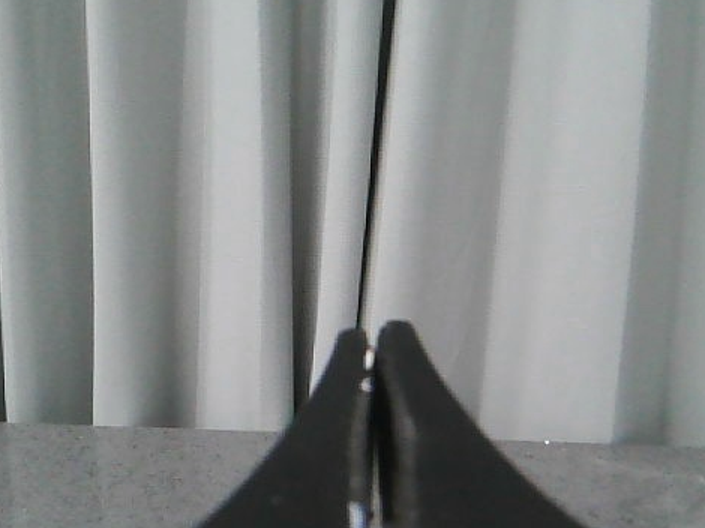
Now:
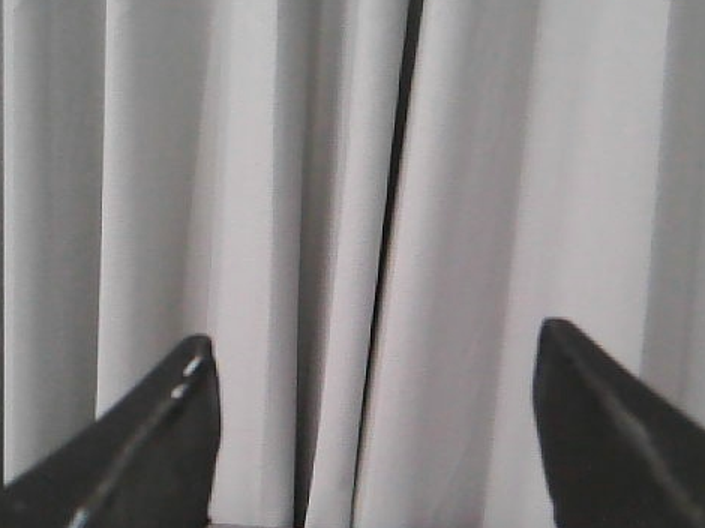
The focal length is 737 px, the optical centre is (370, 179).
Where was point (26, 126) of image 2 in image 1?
[9, 40]
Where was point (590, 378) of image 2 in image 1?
on the gripper
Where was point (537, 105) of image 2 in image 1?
[525, 3]
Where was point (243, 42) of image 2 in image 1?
out of view
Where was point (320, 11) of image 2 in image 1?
out of view
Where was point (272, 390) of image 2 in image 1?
[268, 297]
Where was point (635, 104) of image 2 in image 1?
out of view
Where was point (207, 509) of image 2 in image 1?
on the gripper
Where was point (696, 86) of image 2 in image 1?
out of view
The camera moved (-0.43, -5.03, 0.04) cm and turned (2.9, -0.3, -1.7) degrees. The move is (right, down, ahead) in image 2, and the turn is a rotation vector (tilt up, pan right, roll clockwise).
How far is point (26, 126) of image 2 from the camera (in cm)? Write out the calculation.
Same point in image 1: (9, 40)
Lens distortion: small
Without the rotation = (9, 40) rotated by (-2.9, 0.3, 1.7) degrees = (21, 68)
Parallax in y = 68 - 126 = -58 px
Pixels from centre = 68 - 179 = -111 px
Depth = (focal length · move down - pixels from centre · move ahead) / parallax = (737 · (-5.03) - (-111) · 0.04) / (-58) = (-3707.11 - (-4.44)) / (-58) = -3702.67 / (-58) = 63.8 cm
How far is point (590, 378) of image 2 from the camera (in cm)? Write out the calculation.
Same point in image 1: it moves with the camera, so can't triangulate
Depth by eye ≈ 9.2 cm
